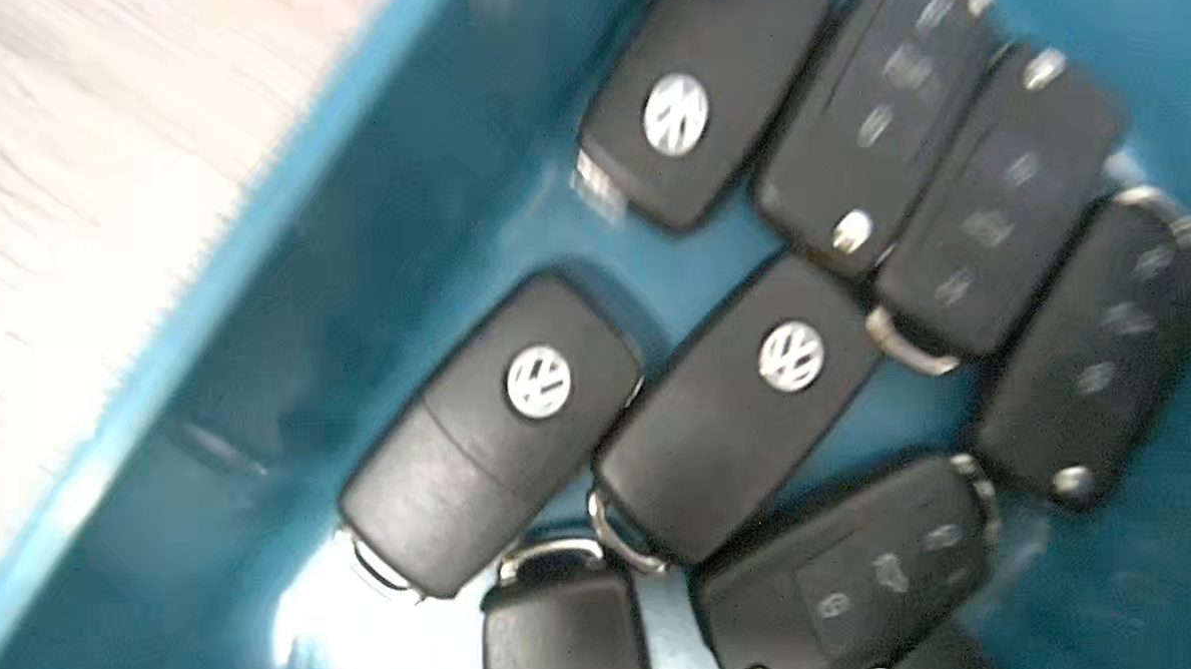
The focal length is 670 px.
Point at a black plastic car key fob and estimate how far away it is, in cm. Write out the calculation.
Location: (833, 587)
Opposite edges: (708, 644), (997, 521)
Span in pixels = √((997 - 708)² + (644 - 521)²) = 314 px
Actual span ≈ 6.5 cm
Distance from the camera = focal length × actual span / span in pixels = 670 × 6.5 / 314 = 13.9 cm
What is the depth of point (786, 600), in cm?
13.2
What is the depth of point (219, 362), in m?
0.082
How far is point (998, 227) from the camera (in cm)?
13.4
